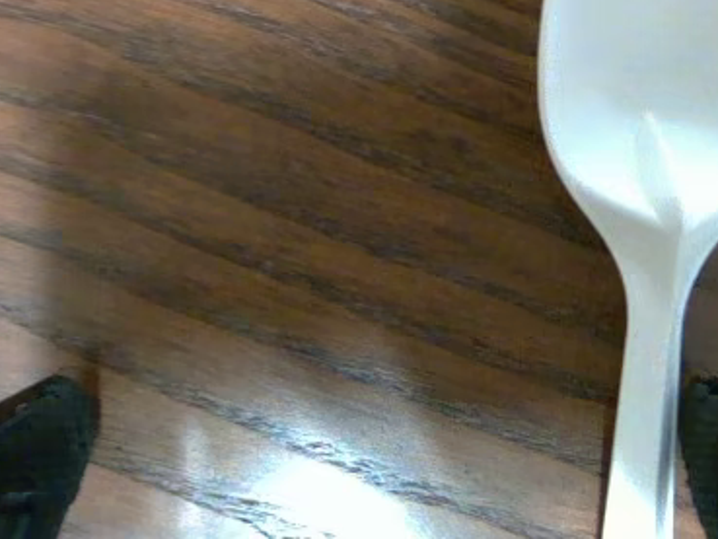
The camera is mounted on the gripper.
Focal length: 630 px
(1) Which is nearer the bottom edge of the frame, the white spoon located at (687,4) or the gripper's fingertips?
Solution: The gripper's fingertips.
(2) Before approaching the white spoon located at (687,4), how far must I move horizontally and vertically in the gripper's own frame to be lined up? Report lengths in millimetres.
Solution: 40 mm to the right / 58 mm up.
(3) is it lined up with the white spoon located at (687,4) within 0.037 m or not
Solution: No.
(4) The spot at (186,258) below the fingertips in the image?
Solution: No.
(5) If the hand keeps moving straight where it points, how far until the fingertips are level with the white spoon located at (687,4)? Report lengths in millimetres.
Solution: 12 mm.
